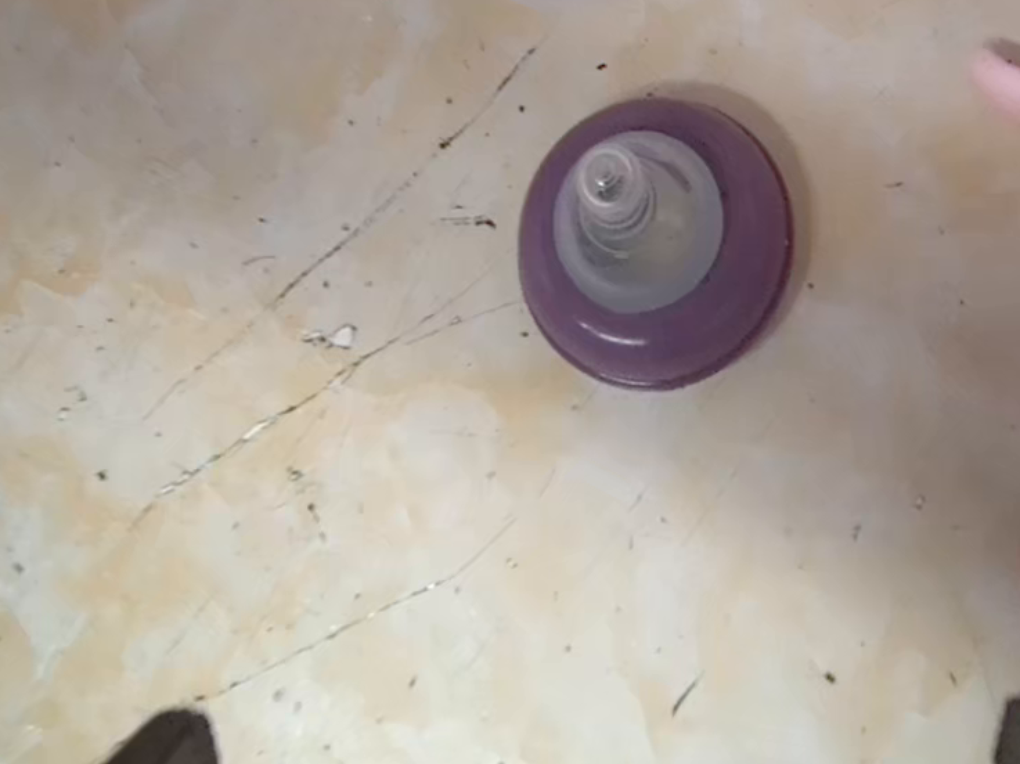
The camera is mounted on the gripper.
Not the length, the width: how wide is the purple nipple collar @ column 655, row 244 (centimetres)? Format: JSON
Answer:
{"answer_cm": 6.4}
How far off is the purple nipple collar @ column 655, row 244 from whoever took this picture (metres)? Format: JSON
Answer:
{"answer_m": 0.208}
